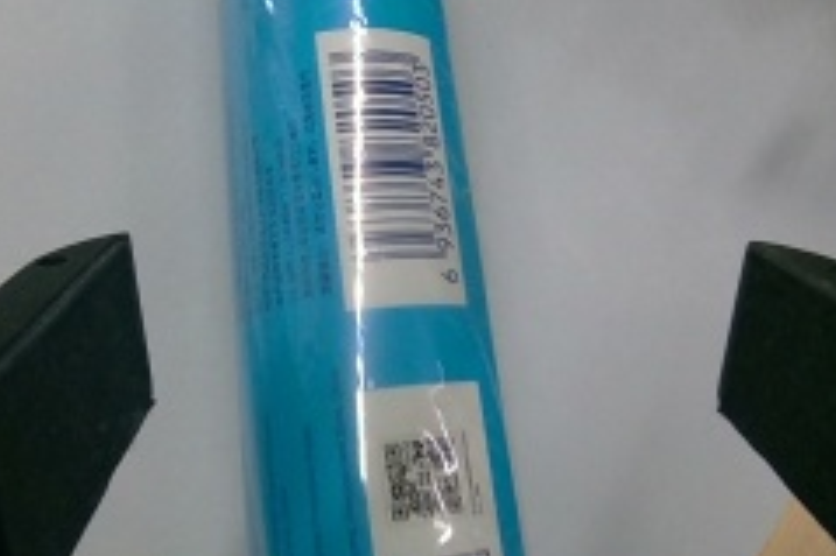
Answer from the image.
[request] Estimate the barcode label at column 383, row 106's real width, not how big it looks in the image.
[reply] About 24 mm
